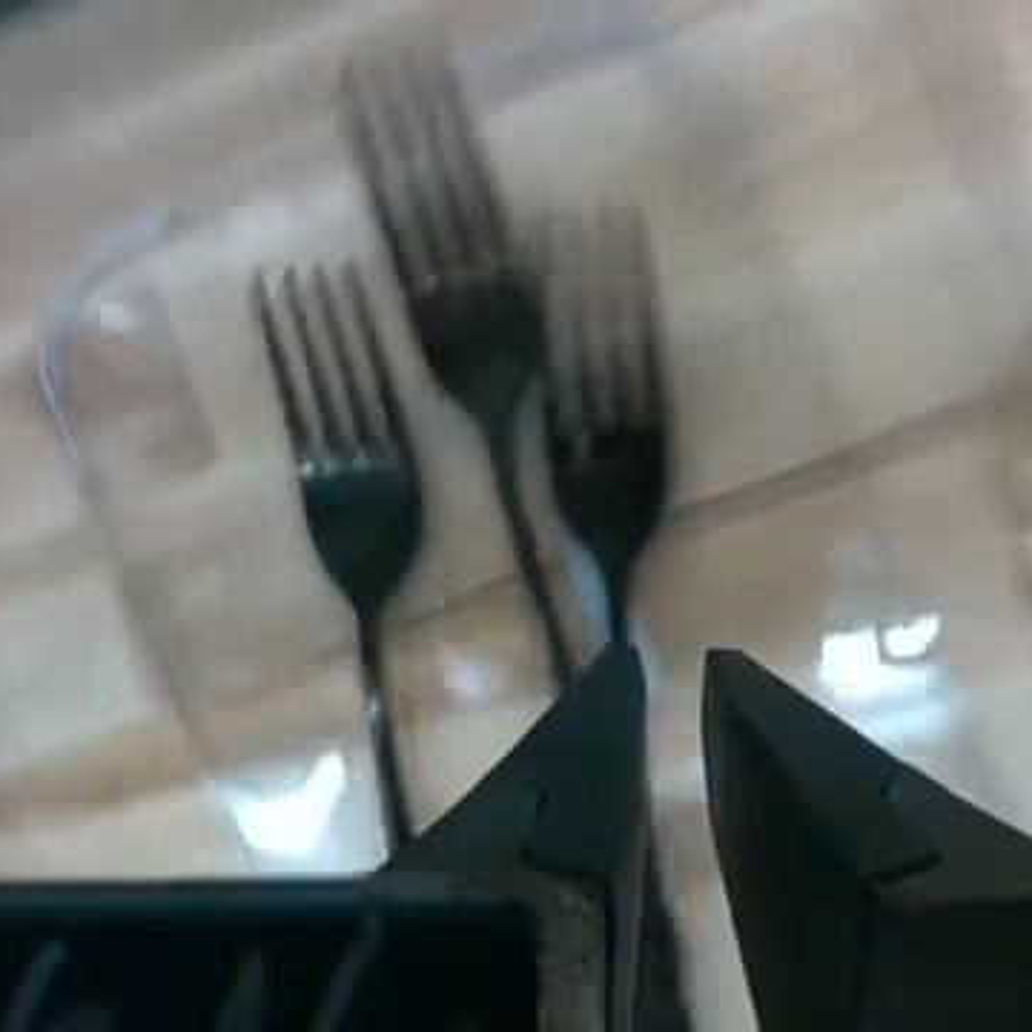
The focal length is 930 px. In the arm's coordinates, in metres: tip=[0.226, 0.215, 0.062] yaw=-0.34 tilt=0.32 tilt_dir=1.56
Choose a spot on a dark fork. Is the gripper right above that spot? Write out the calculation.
Dark fork: pixel (342, 417)
Spot straight below the gripper: (683, 608)
Offset right in the image ≈ -0.066 m
Offset up in the image ≈ 0.036 m
Image right, in the arm's axes = (cos(yaw), sin(yaw)) = (cos(-0.34), sin(-0.34)) = (0.943, -0.333)
Image up, in the arm's axes = (-sin(yaw), cos(yaw)) = (0.333, 0.943)
Move = offset right * image right + offset up * image up = -0.066 * (0.943, -0.333) + 0.036 * (0.333, 0.943) = (-0.050, 0.056) m
New position = tip + move = (0.226, 0.215) + (-0.050, 0.056) = (0.176, 0.271) m
Length of the move = sqrt((-0.050)^2 + 0.056^2) = 0.075 m
Lined up (within 0.02 m)? 0.075 >= 0.02, so no
